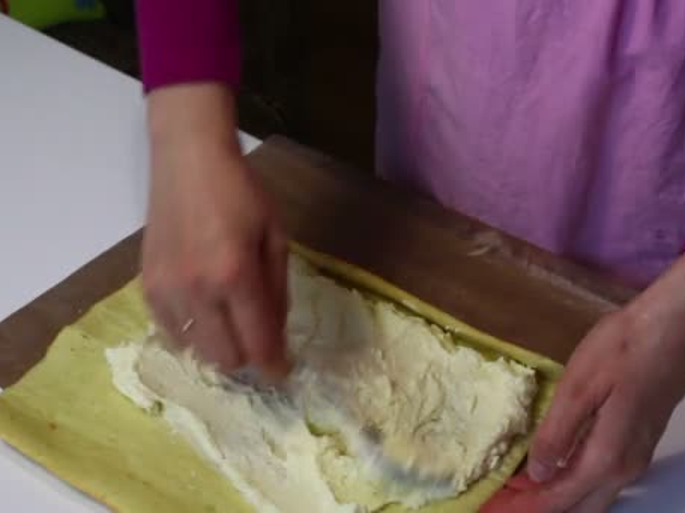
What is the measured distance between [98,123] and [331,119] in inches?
40.6

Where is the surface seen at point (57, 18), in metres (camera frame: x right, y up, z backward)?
(-0.35, 0.29, -1.24)

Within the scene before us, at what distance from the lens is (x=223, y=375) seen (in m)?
0.67

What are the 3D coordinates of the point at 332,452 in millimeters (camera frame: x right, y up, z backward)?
(-6, -122, -635)

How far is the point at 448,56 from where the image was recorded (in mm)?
758

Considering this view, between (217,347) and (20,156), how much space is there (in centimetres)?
39

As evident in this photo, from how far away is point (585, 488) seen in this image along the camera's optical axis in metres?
0.55

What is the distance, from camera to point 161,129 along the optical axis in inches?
24.7

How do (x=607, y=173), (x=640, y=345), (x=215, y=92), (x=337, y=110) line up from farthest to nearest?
(x=337, y=110), (x=607, y=173), (x=215, y=92), (x=640, y=345)

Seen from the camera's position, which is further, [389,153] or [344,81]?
[344,81]

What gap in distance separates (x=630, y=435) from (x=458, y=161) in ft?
1.09

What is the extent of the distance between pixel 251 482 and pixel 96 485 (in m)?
0.09

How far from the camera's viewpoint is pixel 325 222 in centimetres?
81

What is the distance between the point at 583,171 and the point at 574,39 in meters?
0.11

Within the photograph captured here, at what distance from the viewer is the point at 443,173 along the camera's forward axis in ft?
2.73

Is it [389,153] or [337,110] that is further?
[337,110]

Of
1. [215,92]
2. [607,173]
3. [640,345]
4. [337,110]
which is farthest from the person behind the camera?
[337,110]

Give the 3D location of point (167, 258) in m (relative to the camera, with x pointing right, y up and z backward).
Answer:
(-0.10, 0.00, -0.56)

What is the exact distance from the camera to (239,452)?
0.64 metres

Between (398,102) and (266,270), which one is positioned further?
(398,102)

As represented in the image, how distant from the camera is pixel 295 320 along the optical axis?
713mm

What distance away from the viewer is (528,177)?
78cm

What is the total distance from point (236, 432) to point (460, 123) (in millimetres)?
299
